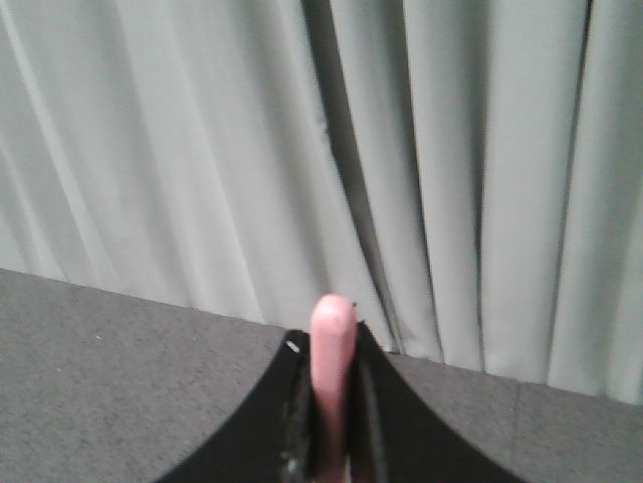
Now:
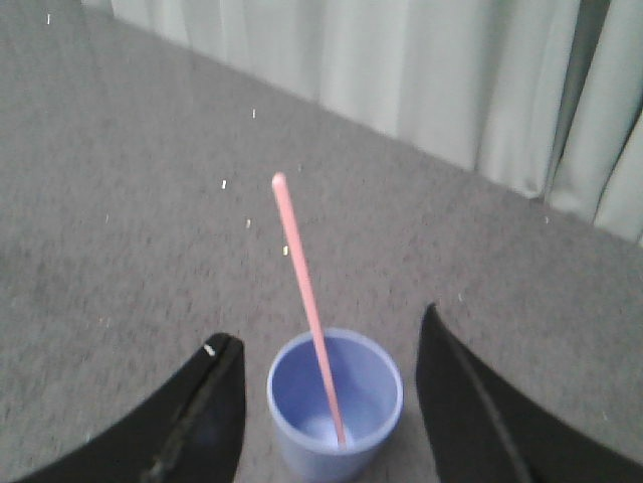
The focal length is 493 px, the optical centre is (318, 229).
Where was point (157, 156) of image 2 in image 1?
[32, 411]
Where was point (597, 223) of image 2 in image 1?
[445, 359]
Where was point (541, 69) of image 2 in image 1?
[346, 252]
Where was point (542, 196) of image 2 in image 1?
[395, 346]
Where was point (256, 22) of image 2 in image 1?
[119, 254]
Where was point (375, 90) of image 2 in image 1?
[233, 287]
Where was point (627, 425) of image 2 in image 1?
out of view
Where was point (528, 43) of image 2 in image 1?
[330, 235]
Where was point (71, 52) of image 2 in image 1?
out of view
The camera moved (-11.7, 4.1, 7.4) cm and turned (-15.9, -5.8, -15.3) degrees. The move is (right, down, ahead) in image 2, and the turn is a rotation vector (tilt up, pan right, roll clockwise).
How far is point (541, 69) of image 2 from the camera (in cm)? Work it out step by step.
In image 1: (346, 252)
Lens distortion: small
Corrected for the turn = (346, 252) rotated by (15.9, 5.8, 15.3) degrees = (409, 128)
Parallax in x = 409 - 541 = -132 px
Pixels from centre = 409 - 318 = 91 px
Depth = (focal length * move right - pixels from centre * move ahead) / parallax = (493 * (-11.7) - 91 * 7.4) / (-132) = (-5768.1 - 673.4) / (-132) = -6441.5 / (-132) = 48.8 cm
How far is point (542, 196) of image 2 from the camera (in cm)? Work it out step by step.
In image 1: (395, 346)
Lens distortion: small
Corrected for the turn = (395, 346) rotated by (15.9, 5.8, 15.3) degrees = (428, 232)
Parallax in x = 428 - 542 = -114 px
Pixels from centre = 428 - 318 = 110 px
Depth = (focal length * move right - pixels from centre * move ahead) / parallax = (493 * (-11.7) - 110 * 7.4) / (-114) = (-5768.1 - 814) / (-114) = -6582.1 / (-114) = 57.7 cm
